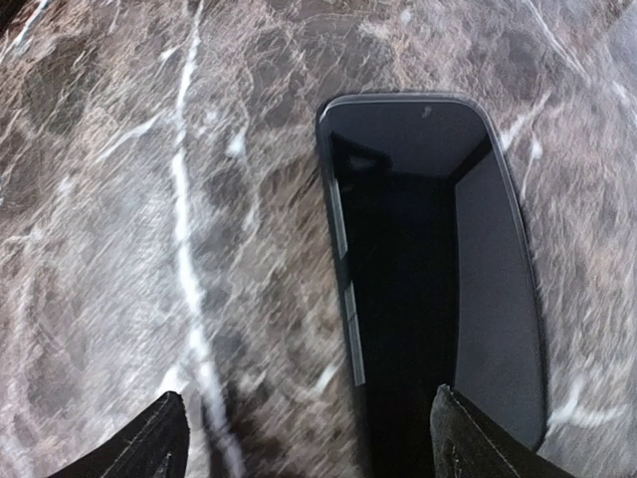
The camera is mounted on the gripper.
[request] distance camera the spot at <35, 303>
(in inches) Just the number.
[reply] 4.4
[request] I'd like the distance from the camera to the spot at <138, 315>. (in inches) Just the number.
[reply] 4.5
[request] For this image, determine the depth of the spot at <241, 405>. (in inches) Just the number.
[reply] 4.2
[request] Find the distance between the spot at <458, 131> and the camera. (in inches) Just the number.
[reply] 4.8
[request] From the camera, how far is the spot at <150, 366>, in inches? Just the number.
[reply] 4.3
